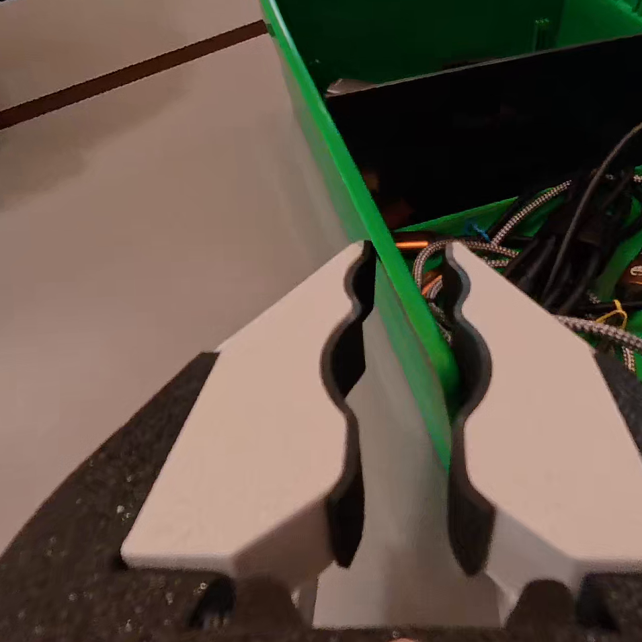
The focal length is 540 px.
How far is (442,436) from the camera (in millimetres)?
152

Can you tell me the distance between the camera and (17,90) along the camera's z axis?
38.0cm

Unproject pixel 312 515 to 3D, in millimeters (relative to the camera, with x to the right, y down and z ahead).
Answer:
(0, 25, 70)

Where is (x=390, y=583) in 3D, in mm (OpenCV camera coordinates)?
(24, 84, 176)

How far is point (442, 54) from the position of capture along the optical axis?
1.088 ft

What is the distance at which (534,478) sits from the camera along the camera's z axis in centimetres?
7.0

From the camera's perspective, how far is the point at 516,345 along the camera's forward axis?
0.093 metres

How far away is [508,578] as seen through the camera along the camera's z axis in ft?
0.228

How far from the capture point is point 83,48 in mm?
409

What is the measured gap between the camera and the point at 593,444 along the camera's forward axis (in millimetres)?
73

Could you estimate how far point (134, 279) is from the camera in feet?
0.883
